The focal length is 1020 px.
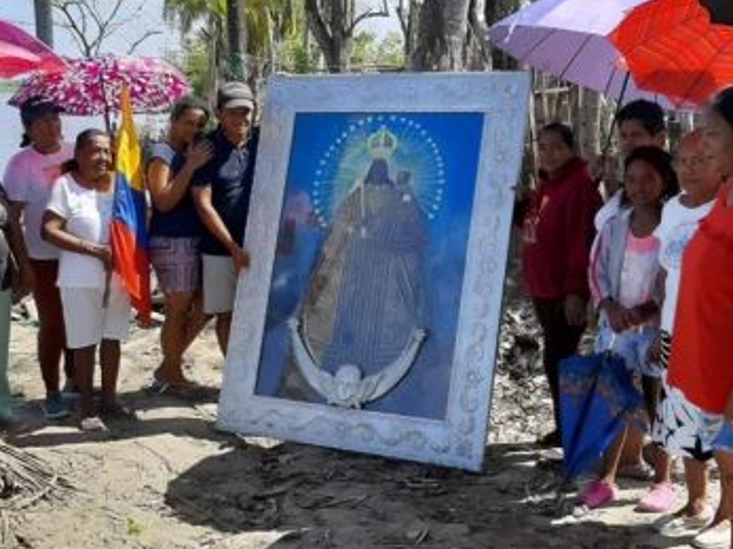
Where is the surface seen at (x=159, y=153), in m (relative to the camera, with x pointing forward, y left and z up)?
(5.10, 1.03, 0.60)

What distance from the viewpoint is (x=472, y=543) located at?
371 centimetres

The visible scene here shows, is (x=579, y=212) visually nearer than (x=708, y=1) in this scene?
No

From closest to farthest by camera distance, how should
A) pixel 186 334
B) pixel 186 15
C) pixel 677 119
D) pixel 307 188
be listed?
1. pixel 307 188
2. pixel 186 334
3. pixel 677 119
4. pixel 186 15

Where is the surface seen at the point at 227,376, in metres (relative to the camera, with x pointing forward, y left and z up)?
(4.75, 0.65, -0.47)

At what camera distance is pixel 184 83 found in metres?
5.31

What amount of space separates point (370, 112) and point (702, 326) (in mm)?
2031

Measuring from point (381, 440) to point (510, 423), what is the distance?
3.63 feet

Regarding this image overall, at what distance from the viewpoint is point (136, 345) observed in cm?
685

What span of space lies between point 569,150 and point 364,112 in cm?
93

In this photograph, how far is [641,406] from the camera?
399 centimetres

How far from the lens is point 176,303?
530 cm

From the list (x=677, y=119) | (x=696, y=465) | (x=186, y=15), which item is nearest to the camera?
(x=696, y=465)

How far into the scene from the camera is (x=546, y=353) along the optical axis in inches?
188

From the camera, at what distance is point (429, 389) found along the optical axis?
4325 millimetres

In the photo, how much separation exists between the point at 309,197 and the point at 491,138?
91cm

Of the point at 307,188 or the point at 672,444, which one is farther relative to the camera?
the point at 307,188

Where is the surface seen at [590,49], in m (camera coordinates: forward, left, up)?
(5.52, -1.21, 1.21)

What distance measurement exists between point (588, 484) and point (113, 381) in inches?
95.4

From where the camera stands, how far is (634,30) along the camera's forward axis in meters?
4.20

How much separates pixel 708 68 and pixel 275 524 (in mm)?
2640

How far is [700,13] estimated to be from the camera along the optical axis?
13.2ft

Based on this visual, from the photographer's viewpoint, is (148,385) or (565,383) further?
(148,385)
